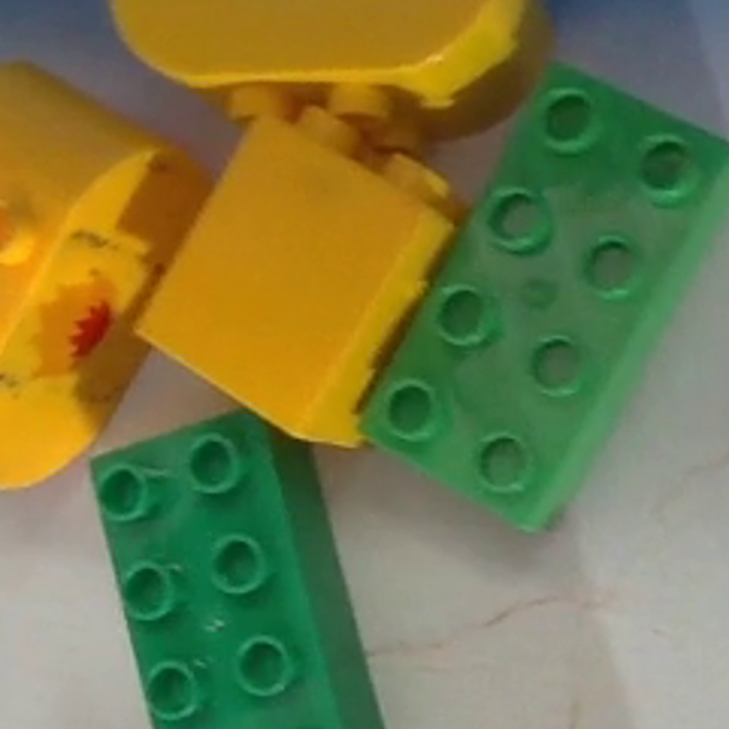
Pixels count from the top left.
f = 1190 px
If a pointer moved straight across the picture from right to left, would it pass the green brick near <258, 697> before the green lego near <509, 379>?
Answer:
No
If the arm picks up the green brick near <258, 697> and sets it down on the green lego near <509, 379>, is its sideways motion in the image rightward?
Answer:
Yes
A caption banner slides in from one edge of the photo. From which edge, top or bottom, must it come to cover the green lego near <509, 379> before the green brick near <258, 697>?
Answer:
Top
